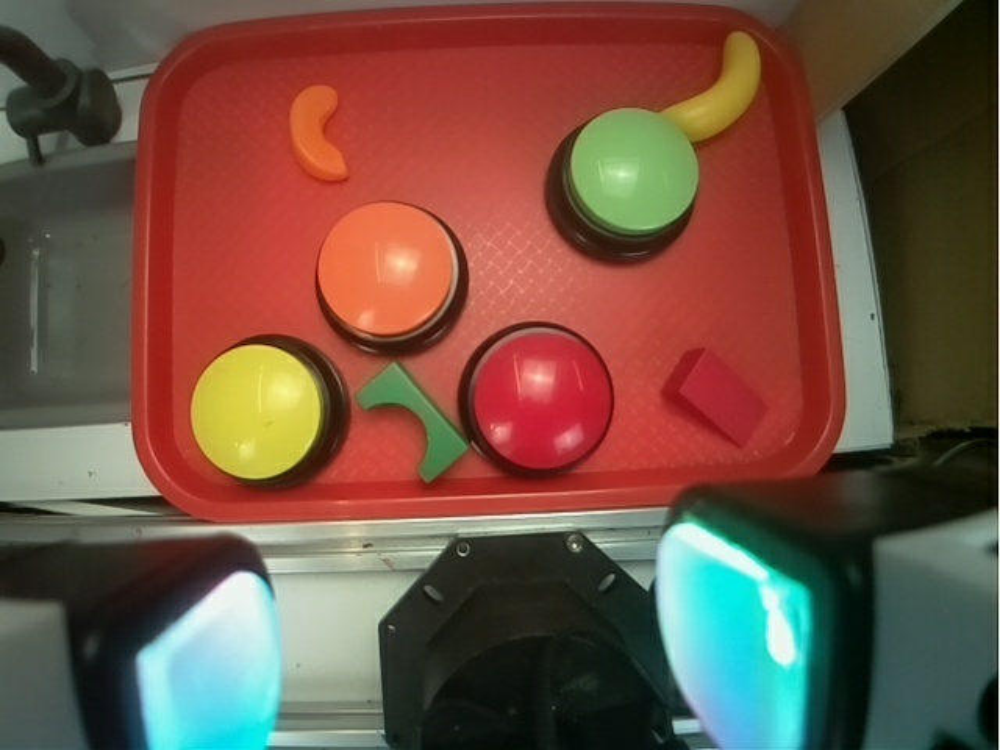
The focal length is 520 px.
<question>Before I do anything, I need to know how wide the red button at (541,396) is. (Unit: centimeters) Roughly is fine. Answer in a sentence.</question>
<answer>It measures about 8 cm.</answer>
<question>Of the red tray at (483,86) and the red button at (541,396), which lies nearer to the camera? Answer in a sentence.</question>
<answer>The red button is nearer the lens.</answer>
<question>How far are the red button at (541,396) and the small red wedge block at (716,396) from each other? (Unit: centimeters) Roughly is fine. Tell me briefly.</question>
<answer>11 cm or so.</answer>
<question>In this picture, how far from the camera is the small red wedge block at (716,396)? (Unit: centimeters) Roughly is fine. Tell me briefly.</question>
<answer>Depth: 29 cm.</answer>
